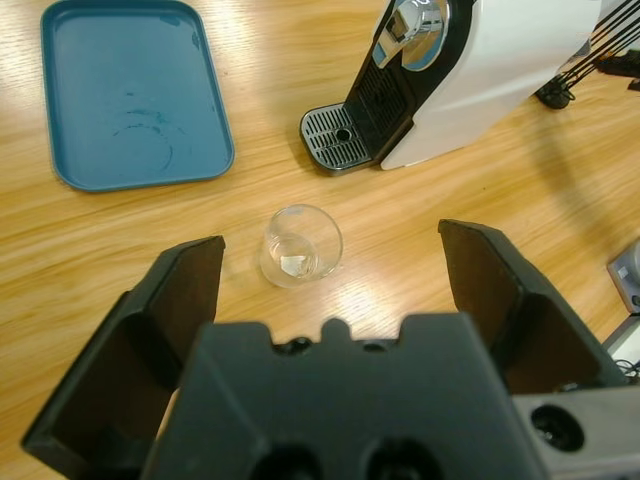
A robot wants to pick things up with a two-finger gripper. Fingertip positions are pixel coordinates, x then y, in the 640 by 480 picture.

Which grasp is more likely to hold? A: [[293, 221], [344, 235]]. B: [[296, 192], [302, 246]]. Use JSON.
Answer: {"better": "B", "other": "finger_hits_object"}

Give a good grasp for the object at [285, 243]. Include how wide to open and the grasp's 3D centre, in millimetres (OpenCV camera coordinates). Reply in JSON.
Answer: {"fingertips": [[261, 266], [315, 203]], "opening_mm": 87, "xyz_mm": [-36, -25, 293]}

